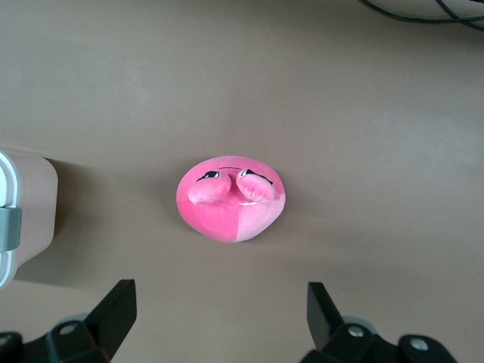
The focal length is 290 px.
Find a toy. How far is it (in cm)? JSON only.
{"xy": [231, 197], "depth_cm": 41.4}
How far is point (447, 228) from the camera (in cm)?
57.7
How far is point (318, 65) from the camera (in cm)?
54.1
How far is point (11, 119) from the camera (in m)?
0.56
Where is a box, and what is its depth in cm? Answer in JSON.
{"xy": [19, 219], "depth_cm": 43.6}
